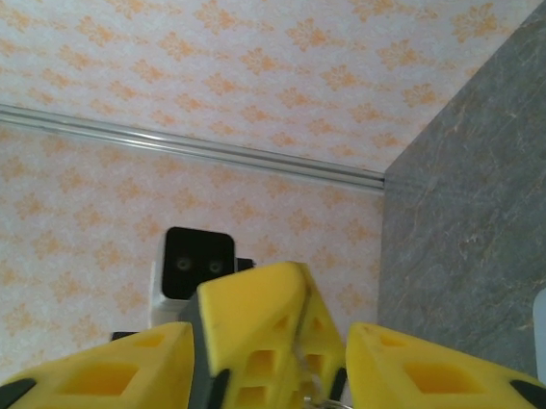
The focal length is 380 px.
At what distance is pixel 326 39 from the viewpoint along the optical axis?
0.49 meters

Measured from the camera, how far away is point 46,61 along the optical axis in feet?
2.05

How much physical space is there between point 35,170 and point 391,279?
2.433 ft

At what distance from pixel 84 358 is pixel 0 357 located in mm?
786

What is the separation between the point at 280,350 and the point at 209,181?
2.330 ft

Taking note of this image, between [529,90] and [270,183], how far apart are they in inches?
20.59

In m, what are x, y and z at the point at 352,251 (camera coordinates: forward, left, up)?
(0.788, -0.166, -0.098)

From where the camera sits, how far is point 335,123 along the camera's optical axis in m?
0.67

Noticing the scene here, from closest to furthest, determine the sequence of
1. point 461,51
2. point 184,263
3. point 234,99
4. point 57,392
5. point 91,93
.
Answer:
point 57,392 → point 184,263 → point 461,51 → point 234,99 → point 91,93

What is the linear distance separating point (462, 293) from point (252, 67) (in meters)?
0.42

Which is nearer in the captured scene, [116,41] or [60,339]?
[116,41]

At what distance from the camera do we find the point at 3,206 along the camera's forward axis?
29.56 inches

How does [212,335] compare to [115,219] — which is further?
[115,219]

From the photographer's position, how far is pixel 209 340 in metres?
0.12

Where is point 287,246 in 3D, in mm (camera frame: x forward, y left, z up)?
(779, -29, -87)

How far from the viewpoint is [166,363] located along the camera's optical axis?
7.2 centimetres

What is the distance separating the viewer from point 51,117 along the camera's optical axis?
31.22 inches

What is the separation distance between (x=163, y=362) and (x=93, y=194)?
31.04 inches

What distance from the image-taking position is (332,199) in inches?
32.28

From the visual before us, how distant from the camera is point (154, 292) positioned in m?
0.20

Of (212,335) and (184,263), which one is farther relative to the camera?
(184,263)

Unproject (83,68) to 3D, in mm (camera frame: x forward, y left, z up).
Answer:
(633, 325, 233)

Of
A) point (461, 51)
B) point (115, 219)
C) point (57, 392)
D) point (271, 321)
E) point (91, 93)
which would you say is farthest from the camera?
point (115, 219)
